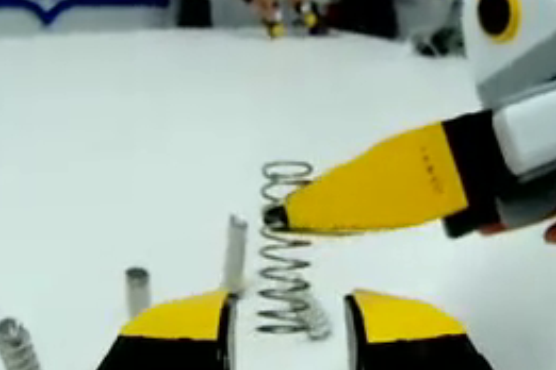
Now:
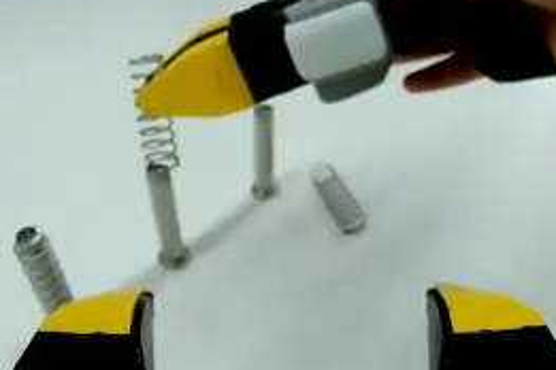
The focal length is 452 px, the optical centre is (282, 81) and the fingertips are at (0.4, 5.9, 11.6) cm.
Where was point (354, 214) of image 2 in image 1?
[319, 321]
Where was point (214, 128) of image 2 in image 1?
[184, 229]
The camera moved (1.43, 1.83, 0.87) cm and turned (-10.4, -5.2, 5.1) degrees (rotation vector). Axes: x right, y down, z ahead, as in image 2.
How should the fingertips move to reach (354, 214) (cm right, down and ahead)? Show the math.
In image 1: (319, 321)
Lens distortion: too large to triangulate
Depth ~ 24.3 cm
Right of the camera ~ 4.0 cm
Down from the camera ~ 7.5 cm
From the fingertips = (right, down, depth) - fingertips = (4.0, 7.5, 24.3) - (0.4, 5.9, 11.6) = (3.6, 1.6, 12.7) cm
Would closing now pinch that exact spot? no
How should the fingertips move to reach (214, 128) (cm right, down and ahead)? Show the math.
In image 1: (184, 229)
Lens distortion: too large to triangulate
Depth ~ 34.8 cm
Right of the camera = (x - centre x) * depth / focal length = (214 - 282) * 34.8 / 452 = -5.2 cm
Down from the camera = (y - centre y) * depth / focal length = (128 - 81) * 34.8 / 452 = 3.6 cm
From the fingertips = (right, down, depth) - fingertips = (-5.2, 3.6, 34.8) - (0.4, 5.9, 11.6) = (-5.6, -2.3, 23.2) cm
Would closing now pinch that exact spot? no
